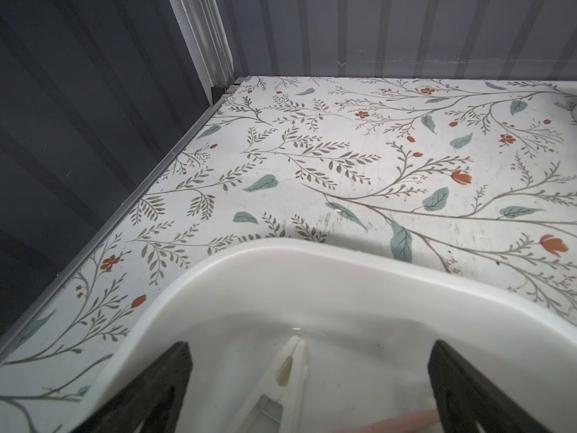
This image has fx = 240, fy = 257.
[INFO] camera depth of point (98, 51): 27.6 cm
[INFO] viewer distance to point (173, 20): 35.6 cm
[INFO] d(point (98, 51), point (64, 408)): 30.5 cm
[INFO] estimated depth of point (56, 212): 25.7 cm
